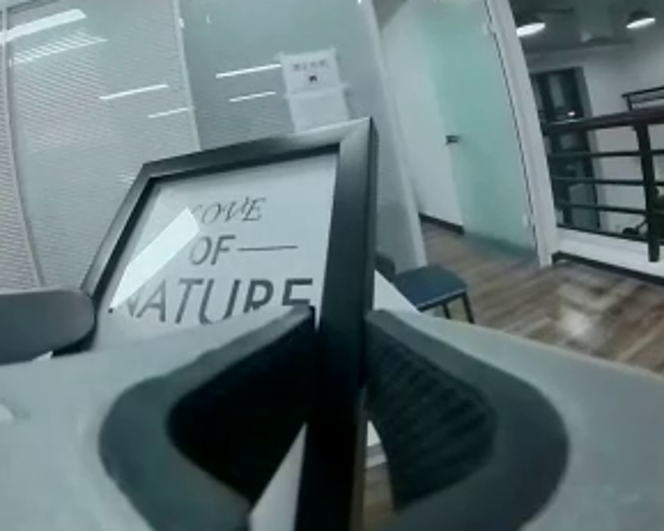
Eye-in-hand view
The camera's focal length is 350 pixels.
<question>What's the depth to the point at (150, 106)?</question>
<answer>1.65 metres or so.</answer>
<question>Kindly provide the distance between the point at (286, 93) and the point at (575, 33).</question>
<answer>About 5.07 metres, straight-line.</answer>
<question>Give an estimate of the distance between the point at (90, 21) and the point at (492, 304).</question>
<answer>They're about 3.07 metres apart.</answer>
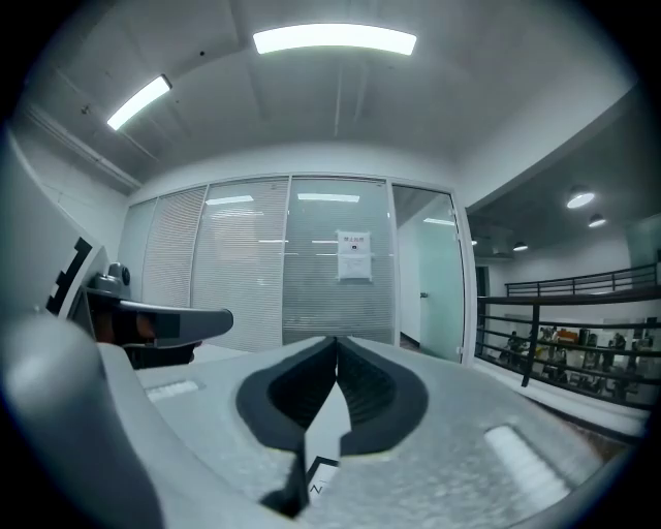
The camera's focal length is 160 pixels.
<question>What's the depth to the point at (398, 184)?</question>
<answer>1.73 metres or so.</answer>
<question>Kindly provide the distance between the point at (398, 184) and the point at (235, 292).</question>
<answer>About 2.21 metres, straight-line.</answer>
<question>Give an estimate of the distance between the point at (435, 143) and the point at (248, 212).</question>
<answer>They're about 2.88 metres apart.</answer>
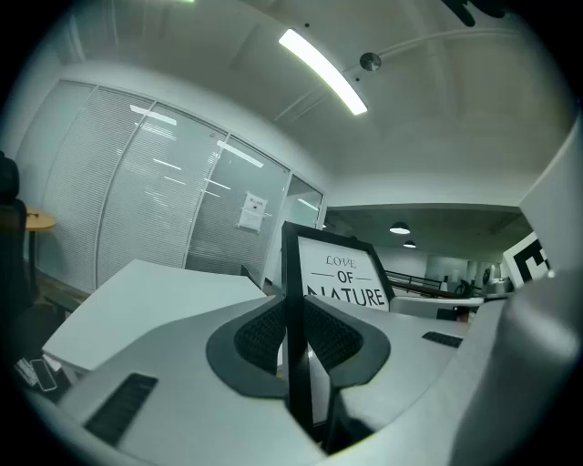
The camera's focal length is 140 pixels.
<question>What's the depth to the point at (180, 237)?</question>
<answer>1.34 metres or so.</answer>
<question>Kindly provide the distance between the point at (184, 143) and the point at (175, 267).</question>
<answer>About 1.49 metres, straight-line.</answer>
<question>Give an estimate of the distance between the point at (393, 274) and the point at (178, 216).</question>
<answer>They're about 8.19 metres apart.</answer>
